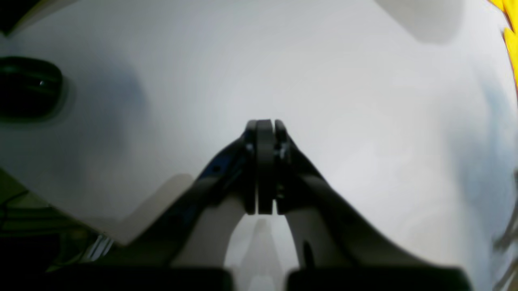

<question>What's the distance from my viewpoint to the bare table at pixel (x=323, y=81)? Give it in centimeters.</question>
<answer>It's about 27.3 centimetres away.</answer>
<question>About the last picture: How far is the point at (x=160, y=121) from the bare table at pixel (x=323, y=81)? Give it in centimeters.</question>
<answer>Approximately 20.3 centimetres.</answer>
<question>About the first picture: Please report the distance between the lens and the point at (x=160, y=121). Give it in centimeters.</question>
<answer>The point at (x=160, y=121) sits about 25.8 centimetres away.</answer>
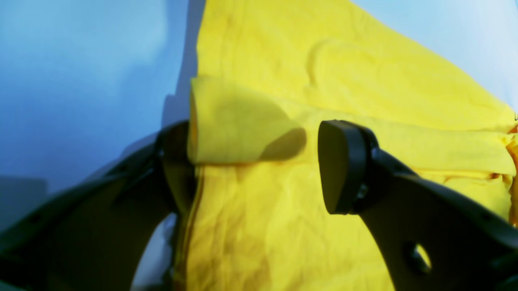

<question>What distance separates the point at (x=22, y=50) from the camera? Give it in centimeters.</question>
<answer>The camera is 9.4 centimetres from the point at (x=22, y=50).</answer>
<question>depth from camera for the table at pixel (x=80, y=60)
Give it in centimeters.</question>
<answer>Maybe 10.2 centimetres.</answer>
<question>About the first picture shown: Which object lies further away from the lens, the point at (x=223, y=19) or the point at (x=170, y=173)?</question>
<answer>My answer is the point at (x=223, y=19).</answer>
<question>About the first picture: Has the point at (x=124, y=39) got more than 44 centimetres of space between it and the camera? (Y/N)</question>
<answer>N</answer>
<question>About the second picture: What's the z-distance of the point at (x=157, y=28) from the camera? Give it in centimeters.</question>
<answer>About 11.4 centimetres from the camera.</answer>
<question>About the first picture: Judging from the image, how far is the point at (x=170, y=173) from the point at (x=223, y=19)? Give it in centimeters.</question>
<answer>Close to 21.4 centimetres.</answer>
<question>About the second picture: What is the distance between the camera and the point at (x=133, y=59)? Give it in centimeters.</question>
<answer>The depth is 11.0 centimetres.</answer>
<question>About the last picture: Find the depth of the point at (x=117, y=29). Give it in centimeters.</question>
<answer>10.7 centimetres or so.</answer>
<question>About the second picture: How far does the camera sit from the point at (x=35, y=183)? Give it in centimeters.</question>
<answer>Approximately 9.7 centimetres.</answer>
